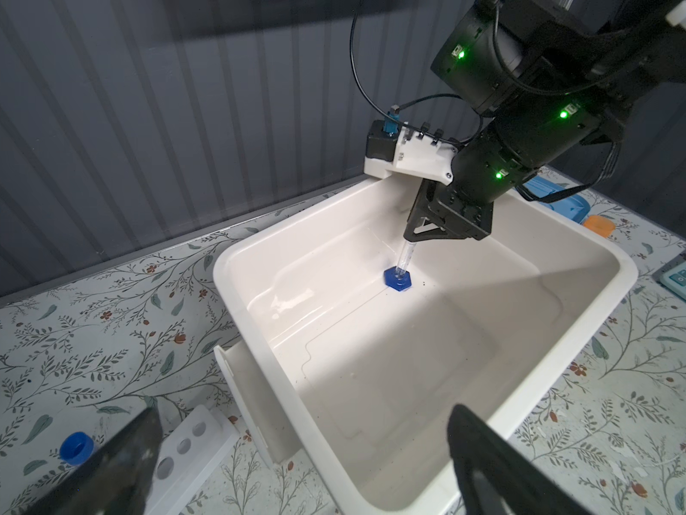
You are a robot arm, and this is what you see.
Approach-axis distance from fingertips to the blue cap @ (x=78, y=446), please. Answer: 53 mm
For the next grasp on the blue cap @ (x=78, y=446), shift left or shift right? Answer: left
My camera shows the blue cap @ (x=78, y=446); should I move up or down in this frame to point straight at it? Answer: down
